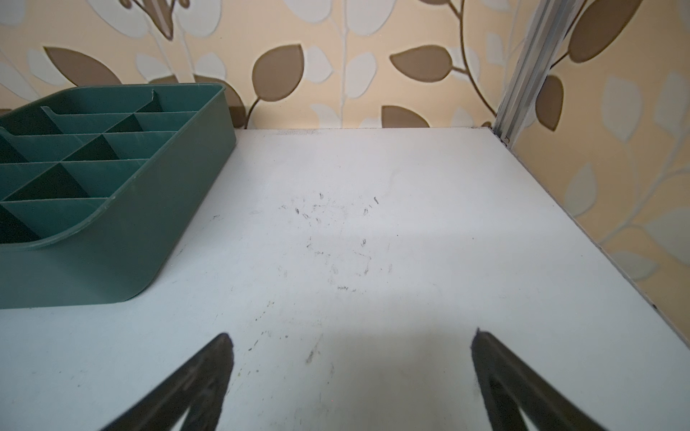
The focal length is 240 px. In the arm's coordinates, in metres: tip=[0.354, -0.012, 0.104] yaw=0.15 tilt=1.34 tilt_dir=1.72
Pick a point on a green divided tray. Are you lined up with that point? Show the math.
Green divided tray: pixel (92, 163)
Where the gripper would land, going straight down: (349, 413)
Offset right in the image ≈ -0.264 m
Offset up in the image ≈ 0.178 m
Image right, in the arm's axes = (cos(yaw), sin(yaw)) = (cos(0.15), sin(0.15)) = (0.989, 0.149)
Image up, in the arm's axes = (-sin(yaw), cos(yaw)) = (-0.149, 0.989)
Move = offset right · image right + offset up · image up = -0.264 · (0.989, 0.149) + 0.178 · (-0.149, 0.989) = (-0.288, 0.137) m
New position = tip + move = (0.354, -0.012) + (-0.288, 0.137) = (0.066, 0.125) m
Distance to move = √((-0.288)² + 0.137²) = 0.319 m
Lined up (within 0.02 m)? 0.319 ≥ 0.02, so no
